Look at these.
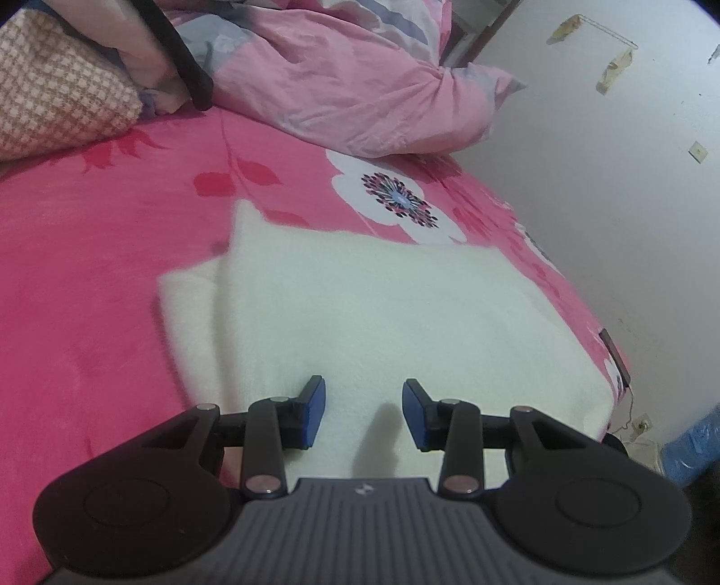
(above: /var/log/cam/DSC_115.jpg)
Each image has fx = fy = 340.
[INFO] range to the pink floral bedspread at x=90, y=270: 14.9 centimetres
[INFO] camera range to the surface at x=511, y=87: 75.8 centimetres
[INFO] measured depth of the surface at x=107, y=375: 12.4 centimetres
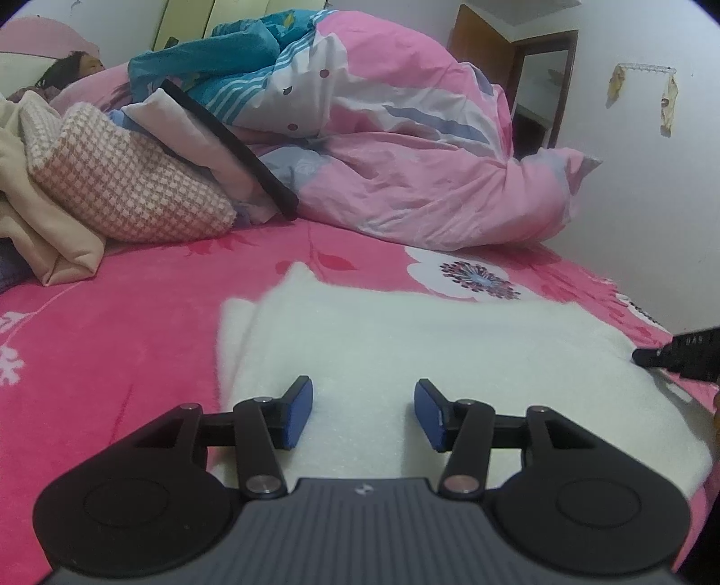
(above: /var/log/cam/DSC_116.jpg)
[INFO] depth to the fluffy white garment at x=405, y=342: 20.8 centimetres
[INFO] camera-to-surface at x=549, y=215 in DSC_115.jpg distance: 144.6 centimetres
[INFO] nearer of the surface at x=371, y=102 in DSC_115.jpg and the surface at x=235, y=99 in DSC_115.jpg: the surface at x=235, y=99 in DSC_115.jpg
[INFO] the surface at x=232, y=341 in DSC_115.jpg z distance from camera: 14.4 centimetres
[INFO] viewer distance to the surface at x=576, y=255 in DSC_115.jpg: 136.7 centimetres
